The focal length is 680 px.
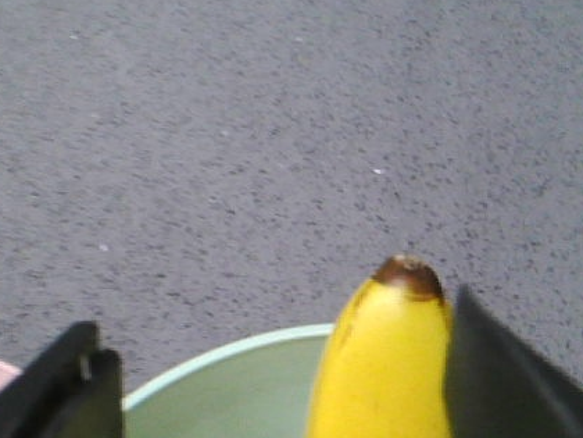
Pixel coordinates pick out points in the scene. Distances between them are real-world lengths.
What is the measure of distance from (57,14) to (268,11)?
165 mm

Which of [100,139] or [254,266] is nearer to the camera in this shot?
[254,266]

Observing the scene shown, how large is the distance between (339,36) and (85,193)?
19.5cm

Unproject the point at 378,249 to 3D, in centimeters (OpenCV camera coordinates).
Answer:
(4.2, 1.5, 33.6)

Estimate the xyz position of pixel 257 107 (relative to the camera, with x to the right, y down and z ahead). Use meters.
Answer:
(-0.021, -0.068, 0.413)

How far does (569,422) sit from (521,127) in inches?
12.60

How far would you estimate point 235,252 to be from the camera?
34.5cm

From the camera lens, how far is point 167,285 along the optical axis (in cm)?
33.6

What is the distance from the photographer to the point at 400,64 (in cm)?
42.3

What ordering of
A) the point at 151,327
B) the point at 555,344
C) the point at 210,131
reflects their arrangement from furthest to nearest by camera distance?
1. the point at 210,131
2. the point at 151,327
3. the point at 555,344

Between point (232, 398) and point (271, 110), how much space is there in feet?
0.784

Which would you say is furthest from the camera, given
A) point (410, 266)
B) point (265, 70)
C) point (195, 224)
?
point (265, 70)

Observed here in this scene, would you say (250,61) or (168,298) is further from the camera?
(250,61)

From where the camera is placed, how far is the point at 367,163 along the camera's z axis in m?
0.373

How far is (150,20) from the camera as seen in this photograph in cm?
48.8

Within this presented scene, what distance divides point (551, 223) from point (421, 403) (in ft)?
0.652

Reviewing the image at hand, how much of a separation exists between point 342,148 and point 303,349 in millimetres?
203

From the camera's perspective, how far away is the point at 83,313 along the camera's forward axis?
1.084 feet

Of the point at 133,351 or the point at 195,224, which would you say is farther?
the point at 195,224

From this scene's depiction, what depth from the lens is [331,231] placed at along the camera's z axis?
346 mm

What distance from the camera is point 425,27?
0.445 m

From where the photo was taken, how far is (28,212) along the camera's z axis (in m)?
0.378

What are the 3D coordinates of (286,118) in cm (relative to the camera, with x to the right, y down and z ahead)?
(-0.3, -5.9, 40.4)
